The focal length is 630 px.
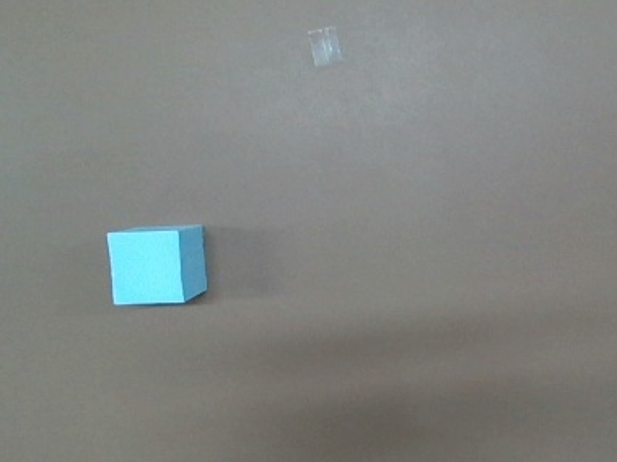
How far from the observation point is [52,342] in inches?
24.25

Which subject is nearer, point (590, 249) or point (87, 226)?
point (590, 249)

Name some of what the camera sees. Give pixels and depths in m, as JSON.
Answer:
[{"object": "blue block", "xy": [158, 267], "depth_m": 0.535}]

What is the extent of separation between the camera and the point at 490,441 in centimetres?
56.7

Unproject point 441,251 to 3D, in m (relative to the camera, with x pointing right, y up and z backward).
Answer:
(0.120, -0.018, -0.554)

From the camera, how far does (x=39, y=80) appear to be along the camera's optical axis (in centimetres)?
58.7

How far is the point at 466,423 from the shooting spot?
1.867 ft

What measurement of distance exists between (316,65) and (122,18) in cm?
16.9

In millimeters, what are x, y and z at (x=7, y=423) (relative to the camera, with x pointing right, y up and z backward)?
(-285, -185, -632)

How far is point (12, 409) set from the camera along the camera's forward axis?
62.9 cm

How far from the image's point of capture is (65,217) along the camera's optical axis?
600 mm

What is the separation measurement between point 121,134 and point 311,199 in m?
0.175

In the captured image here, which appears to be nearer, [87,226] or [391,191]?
[391,191]

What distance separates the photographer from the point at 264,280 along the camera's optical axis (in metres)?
0.581

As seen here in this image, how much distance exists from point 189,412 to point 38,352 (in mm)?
151

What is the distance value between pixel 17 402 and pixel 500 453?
0.461 m

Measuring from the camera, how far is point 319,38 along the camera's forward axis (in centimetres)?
54.8

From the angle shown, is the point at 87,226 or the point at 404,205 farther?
the point at 87,226
